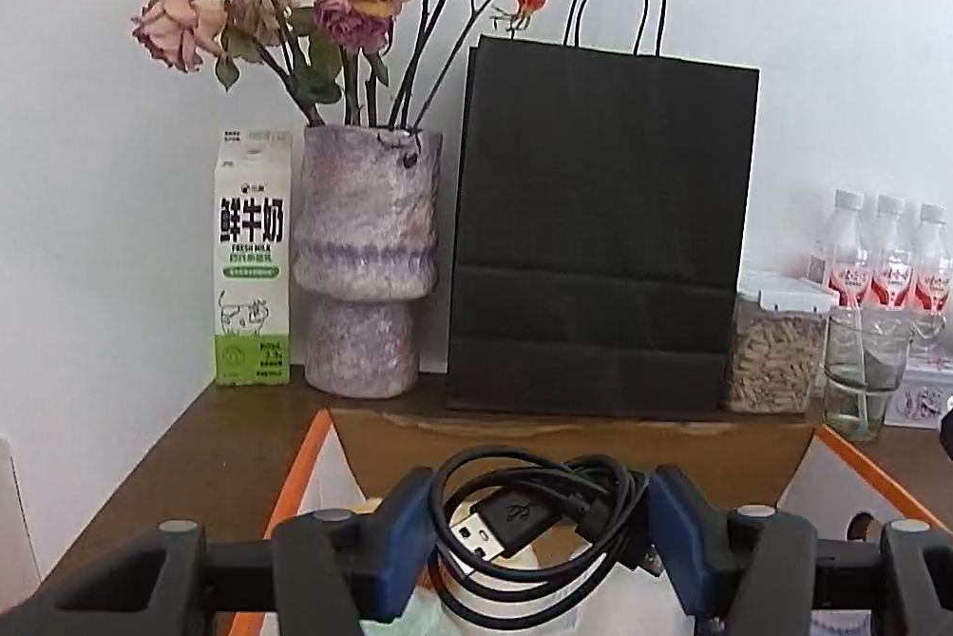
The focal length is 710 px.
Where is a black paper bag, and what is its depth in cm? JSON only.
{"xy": [601, 183], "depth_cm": 61.4}
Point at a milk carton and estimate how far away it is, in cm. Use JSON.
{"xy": [254, 170], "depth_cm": 59.1}
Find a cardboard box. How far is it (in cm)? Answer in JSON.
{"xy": [353, 453], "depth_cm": 42.5}
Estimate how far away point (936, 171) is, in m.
0.755
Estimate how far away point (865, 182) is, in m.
0.748
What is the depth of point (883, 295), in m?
0.727
